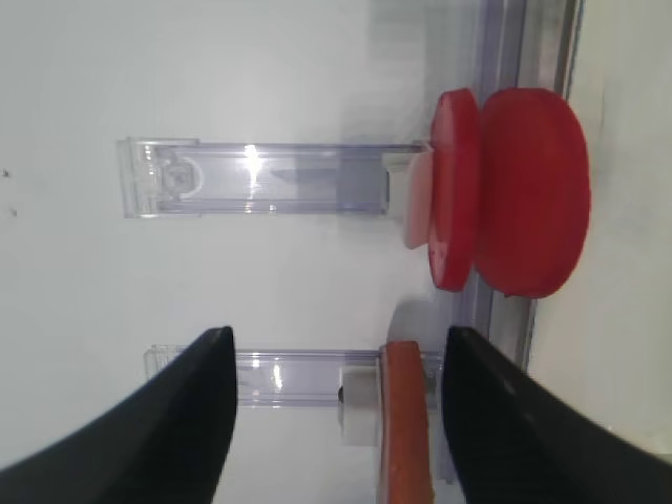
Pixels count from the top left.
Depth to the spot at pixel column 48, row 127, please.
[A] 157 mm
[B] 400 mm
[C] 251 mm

C

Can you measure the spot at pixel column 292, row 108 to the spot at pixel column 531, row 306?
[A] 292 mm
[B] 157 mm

B

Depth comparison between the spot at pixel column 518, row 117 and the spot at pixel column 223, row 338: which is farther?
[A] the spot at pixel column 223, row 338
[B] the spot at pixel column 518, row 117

B

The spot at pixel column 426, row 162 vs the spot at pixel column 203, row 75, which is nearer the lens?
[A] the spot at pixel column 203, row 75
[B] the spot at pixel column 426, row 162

B

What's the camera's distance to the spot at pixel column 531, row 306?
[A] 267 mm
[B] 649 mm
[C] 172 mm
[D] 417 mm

A

